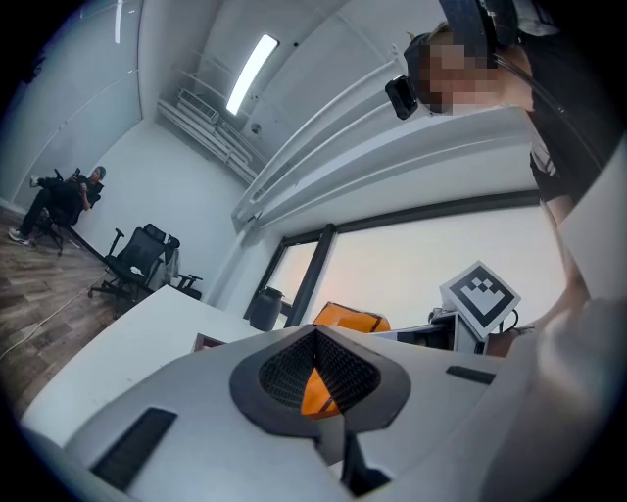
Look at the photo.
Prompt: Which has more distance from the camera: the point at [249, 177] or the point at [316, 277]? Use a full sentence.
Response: When the point at [316, 277] and the point at [249, 177] are compared by camera distance, the farther is the point at [249, 177].

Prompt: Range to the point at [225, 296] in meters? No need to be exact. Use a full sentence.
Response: The point at [225, 296] appears at a camera distance of 2.1 meters.

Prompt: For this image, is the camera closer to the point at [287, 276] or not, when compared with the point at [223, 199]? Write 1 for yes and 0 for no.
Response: 1

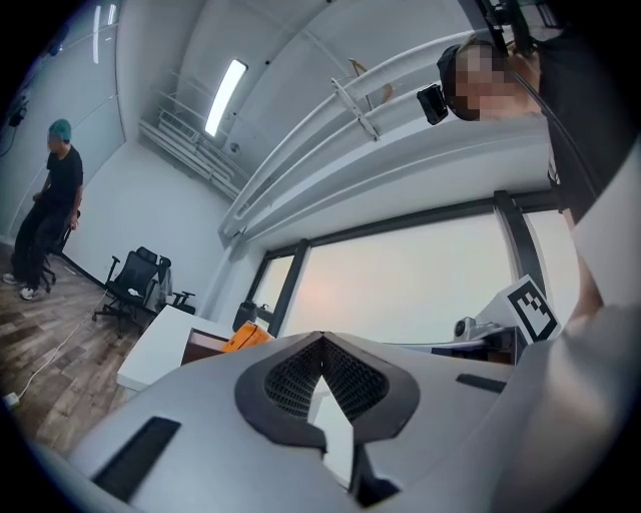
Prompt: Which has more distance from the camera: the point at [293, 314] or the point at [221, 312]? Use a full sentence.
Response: When the point at [221, 312] and the point at [293, 314] are compared by camera distance, the farther is the point at [221, 312].

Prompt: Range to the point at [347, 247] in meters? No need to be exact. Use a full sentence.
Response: The point at [347, 247] appears at a camera distance of 1.3 meters.

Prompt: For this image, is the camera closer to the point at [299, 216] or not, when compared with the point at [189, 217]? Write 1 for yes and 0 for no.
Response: 1

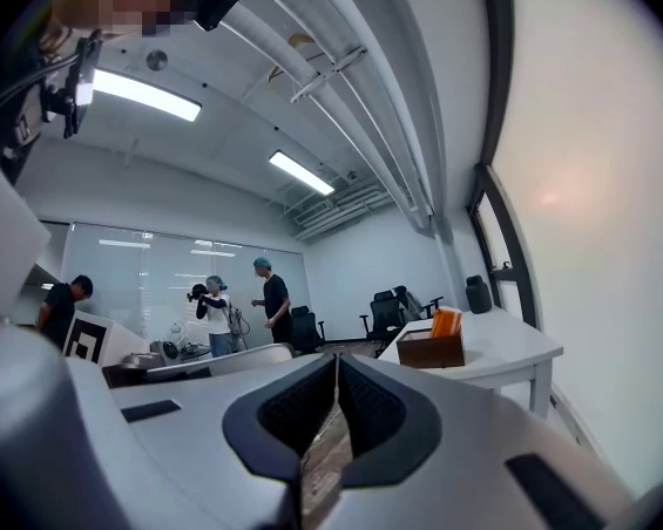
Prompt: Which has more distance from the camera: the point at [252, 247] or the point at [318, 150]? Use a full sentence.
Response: When the point at [318, 150] and the point at [252, 247] are compared by camera distance, the farther is the point at [252, 247].

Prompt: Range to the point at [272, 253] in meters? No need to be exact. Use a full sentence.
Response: The point at [272, 253] appears at a camera distance of 3.8 meters.

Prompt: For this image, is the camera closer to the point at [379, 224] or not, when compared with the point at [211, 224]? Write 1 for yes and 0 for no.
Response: 0

